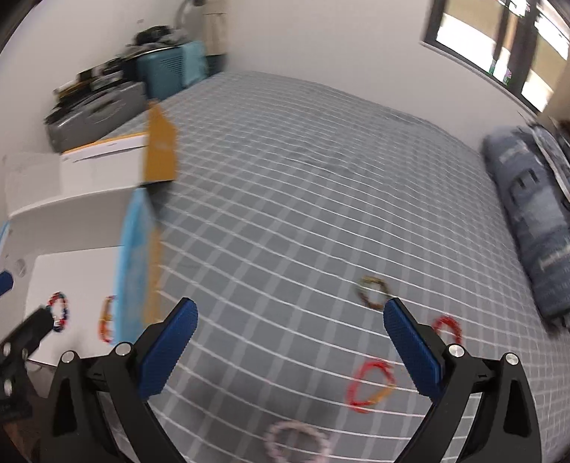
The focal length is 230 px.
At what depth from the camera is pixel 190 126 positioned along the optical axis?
656mm

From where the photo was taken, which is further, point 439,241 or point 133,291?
point 439,241

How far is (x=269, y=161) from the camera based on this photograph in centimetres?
55.5

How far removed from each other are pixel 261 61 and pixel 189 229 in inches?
41.90

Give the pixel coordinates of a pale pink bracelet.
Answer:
(296,445)

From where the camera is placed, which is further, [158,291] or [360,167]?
[360,167]

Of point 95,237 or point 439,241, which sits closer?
point 95,237

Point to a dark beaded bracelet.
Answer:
(372,291)

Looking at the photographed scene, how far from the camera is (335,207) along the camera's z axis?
0.467m

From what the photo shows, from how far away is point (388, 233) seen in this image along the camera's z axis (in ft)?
1.432

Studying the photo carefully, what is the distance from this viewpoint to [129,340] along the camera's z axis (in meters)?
0.167

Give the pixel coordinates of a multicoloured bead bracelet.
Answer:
(60, 312)

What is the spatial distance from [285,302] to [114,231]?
0.964 feet

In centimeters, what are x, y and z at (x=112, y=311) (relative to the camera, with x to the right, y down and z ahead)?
(-25.5, 11.4, 25.3)

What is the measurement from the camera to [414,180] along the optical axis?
0.605m

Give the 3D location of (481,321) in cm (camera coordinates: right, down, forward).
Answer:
(37.9, 17.3, 30.0)

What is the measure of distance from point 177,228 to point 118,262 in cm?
18.5

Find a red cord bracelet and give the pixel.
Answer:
(370,385)

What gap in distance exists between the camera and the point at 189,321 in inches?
3.80

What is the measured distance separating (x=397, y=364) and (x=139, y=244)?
1.230ft

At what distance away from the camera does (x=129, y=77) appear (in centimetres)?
68.3

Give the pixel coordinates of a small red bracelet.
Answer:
(447,327)
